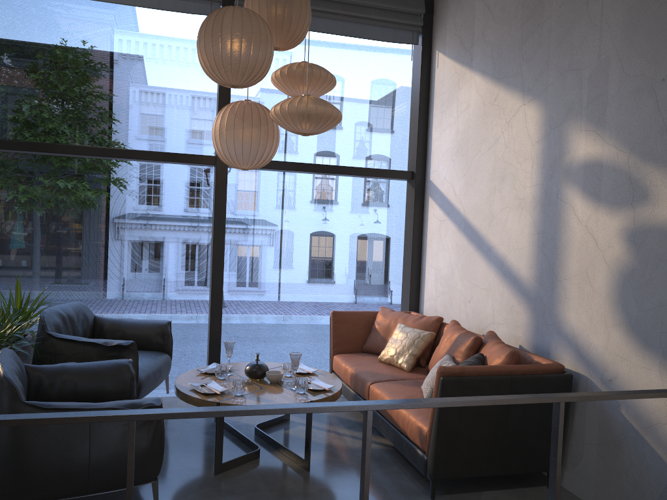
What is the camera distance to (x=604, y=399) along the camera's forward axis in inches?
87.1

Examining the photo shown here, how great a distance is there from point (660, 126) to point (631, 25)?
1.98 ft

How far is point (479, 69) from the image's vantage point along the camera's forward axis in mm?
4484

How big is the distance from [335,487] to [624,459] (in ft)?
5.00

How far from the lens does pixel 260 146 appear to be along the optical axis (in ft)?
12.7

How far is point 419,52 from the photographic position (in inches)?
211

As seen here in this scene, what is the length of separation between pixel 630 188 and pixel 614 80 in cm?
61

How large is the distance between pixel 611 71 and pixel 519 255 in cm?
128

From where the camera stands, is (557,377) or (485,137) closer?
(557,377)

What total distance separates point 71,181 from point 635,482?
445cm

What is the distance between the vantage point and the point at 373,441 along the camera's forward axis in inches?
157

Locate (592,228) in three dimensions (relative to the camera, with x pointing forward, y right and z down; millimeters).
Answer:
(3226, 1446, -118)

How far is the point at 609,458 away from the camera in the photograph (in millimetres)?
3045

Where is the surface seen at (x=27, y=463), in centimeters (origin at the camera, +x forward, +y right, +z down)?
(256, -135, 95)

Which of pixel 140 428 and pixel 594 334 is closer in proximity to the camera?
pixel 140 428

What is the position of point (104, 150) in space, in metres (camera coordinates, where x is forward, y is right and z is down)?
(4.66, -1.85, -0.80)

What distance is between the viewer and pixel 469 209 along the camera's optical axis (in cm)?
457

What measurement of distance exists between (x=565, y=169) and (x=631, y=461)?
165 centimetres

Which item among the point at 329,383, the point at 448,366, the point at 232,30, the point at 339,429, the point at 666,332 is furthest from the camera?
the point at 339,429

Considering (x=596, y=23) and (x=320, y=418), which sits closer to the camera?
(x=596, y=23)

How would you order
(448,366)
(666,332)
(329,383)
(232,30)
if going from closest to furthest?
(666,332) → (448,366) → (232,30) → (329,383)

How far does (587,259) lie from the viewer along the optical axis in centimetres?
326

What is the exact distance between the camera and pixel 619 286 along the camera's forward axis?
302 cm
